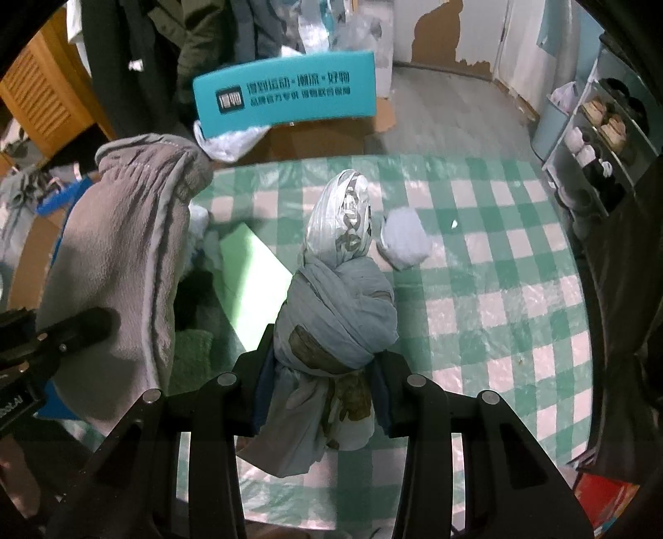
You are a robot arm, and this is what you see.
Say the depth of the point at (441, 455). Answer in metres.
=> 0.04 metres
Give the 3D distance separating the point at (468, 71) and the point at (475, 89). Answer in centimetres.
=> 23 centimetres
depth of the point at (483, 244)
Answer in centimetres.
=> 25 centimetres
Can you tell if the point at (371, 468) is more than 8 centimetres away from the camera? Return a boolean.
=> true
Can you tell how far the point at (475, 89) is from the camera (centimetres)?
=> 99 centimetres
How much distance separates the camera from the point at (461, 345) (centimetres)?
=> 21 centimetres
